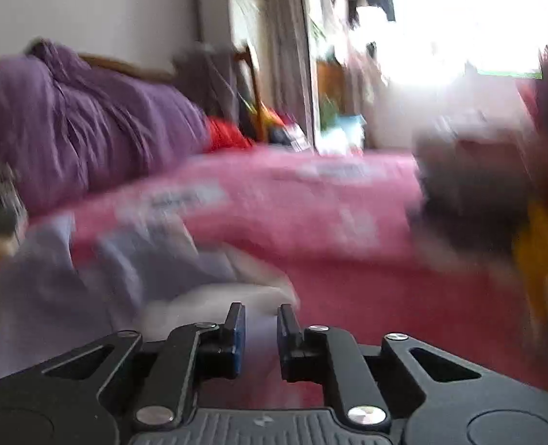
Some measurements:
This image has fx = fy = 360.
**Question:** Say whether the surface at (419, 171) sits closer to the lens than the surface at (505, 168) does.
**Answer:** No.

**Question:** Tell me the distance between the camera and the surface at (169, 173).
**Answer:** Roughly 100.0 cm.

**Question:** Which of the surface at (81, 175) and the surface at (428, 79) is at the front, depth-wise?
**Answer:** The surface at (81, 175).

**Question:** For this image, determine the depth of the surface at (418, 37).
**Answer:** Roughly 274.3 cm.

